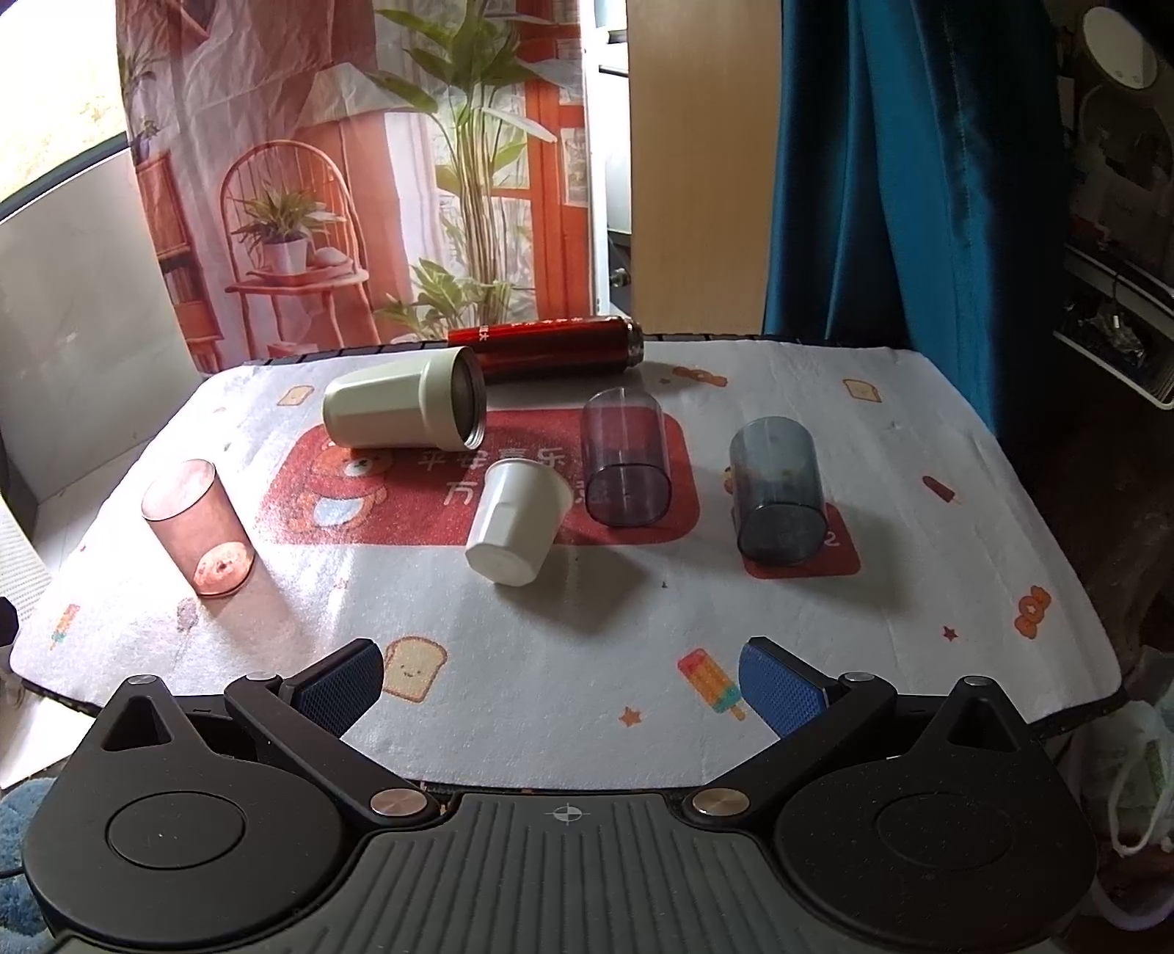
### Moving leftward in the image from the red flask, is the gripper heading away from or toward the grey-blue cup at pixel <777, 487>?
away from

### Would `dist(the red flask) > dist(the grey-blue cup at pixel <777, 487>)` evaluate to true, with dist measured from the camera?
yes

### If you covered the half of the photo that does show the cream mug, which half would stay visible, left or right?
right

### In a copy of this image mirrored top-to-bottom, is the grey-blue cup at pixel <777, 487> to the left or right of the cream mug?
right

### If the grey-blue cup at pixel <777, 487> were put where the red flask is and the red flask where the grey-blue cup at pixel <777, 487> is, would the red flask be moving away from the camera?
no

